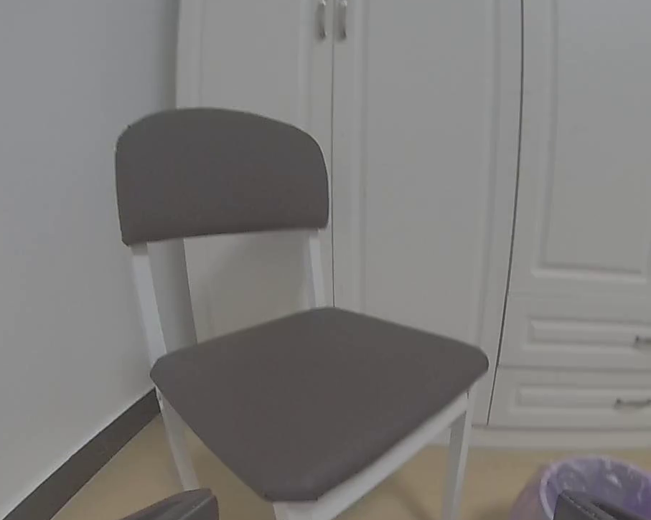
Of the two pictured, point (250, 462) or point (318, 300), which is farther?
point (318, 300)

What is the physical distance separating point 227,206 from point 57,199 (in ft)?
1.742

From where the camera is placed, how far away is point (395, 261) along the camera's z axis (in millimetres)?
822

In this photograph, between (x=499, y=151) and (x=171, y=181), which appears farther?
(x=499, y=151)

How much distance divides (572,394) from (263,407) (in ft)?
2.626

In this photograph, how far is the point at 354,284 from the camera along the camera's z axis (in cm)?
85.8

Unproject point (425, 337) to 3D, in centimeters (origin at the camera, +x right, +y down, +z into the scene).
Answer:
(15.7, 12.1, 56.5)

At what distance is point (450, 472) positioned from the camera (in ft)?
1.778

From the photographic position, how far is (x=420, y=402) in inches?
15.03

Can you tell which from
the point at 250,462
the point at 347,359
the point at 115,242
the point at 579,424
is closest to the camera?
the point at 250,462

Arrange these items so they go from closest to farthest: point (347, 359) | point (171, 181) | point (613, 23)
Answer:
point (347, 359) → point (171, 181) → point (613, 23)

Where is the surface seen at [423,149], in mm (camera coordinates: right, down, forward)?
(200, -237, 761)

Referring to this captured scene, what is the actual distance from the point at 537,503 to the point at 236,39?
1.095 meters

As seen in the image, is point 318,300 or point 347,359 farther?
point 318,300

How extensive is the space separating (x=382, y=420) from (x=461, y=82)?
684 mm

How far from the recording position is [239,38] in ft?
2.687

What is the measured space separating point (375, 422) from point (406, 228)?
1.722ft

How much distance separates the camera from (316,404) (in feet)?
1.267

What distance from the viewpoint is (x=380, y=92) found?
0.762 m

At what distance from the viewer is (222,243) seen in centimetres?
91.8

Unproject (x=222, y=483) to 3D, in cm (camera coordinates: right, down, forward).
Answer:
(-26.5, 53.0, 79.6)

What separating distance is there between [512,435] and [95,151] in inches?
52.20

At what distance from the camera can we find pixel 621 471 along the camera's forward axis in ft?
1.428
